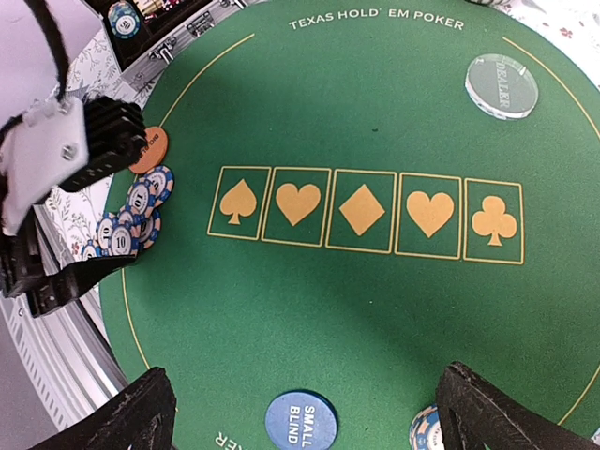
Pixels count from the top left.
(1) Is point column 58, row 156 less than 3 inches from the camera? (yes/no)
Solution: No.
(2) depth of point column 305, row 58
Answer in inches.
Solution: It's roughly 10.0 inches from the lens.
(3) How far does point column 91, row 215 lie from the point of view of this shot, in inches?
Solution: Its depth is about 11.0 inches.
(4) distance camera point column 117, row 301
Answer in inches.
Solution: 9.5 inches or so.
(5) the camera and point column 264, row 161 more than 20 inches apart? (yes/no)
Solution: No.
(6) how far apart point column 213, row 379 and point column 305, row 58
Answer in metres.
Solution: Close to 0.268 metres.
